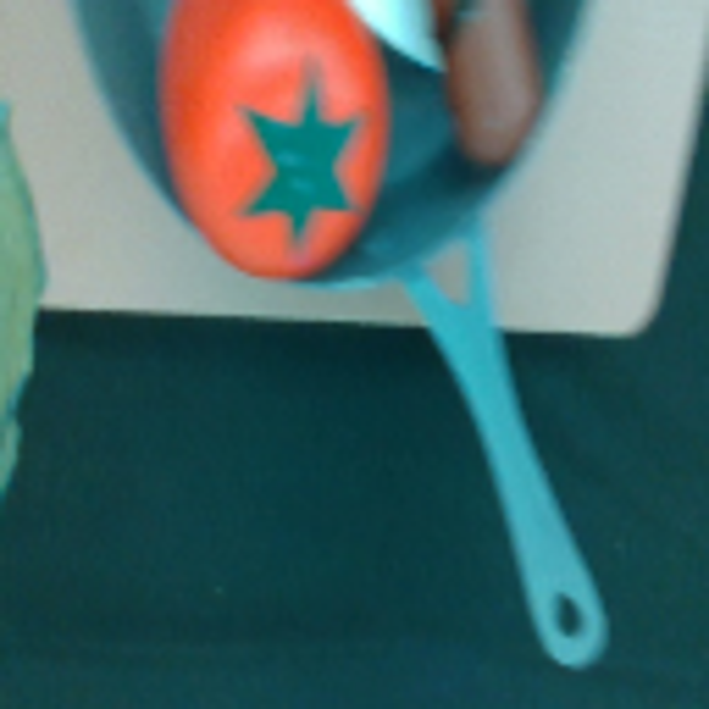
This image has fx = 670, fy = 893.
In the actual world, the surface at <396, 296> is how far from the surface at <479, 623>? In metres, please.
0.130 m
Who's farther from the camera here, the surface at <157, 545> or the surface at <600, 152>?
the surface at <157, 545>
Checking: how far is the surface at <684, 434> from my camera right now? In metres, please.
0.271 m
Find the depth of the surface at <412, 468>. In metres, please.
0.267 m
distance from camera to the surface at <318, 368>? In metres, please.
0.252 m
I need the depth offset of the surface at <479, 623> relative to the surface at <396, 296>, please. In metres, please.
0.071 m
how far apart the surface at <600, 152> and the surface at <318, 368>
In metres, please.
0.111 m
